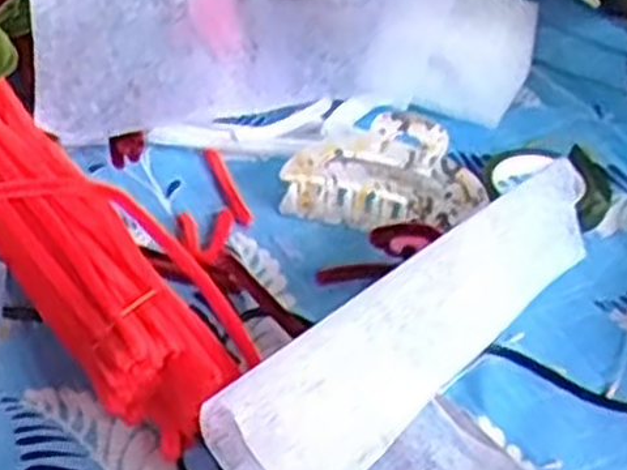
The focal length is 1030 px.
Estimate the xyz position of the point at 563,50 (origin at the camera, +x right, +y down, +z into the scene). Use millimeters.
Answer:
(152, -113, 647)

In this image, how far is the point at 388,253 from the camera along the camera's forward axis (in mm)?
481

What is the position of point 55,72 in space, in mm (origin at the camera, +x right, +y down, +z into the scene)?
(-127, -80, 496)

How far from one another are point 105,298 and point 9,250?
7.0cm

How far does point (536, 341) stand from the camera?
1.548 ft

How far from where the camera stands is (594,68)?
633 mm

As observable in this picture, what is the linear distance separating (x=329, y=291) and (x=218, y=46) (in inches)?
5.10

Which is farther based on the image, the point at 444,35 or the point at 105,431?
the point at 444,35

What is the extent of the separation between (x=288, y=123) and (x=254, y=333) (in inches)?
5.71

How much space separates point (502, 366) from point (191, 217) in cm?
16.4

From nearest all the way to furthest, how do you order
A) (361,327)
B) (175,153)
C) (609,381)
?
(361,327) → (609,381) → (175,153)

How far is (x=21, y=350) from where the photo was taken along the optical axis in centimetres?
43.3

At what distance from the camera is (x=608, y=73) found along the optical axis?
2.058 feet

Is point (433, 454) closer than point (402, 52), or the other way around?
point (433, 454)

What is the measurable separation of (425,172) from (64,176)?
178mm

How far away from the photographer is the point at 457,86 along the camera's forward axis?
1.884 feet

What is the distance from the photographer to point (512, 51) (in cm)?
55.5

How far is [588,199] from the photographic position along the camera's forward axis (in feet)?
1.753

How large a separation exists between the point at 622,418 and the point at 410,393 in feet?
0.307

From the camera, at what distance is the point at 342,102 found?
22.49 inches

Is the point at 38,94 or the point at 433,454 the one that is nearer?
the point at 433,454

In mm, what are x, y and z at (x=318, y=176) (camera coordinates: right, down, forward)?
(2, -28, 502)

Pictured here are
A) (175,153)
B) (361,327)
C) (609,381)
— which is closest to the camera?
(361,327)
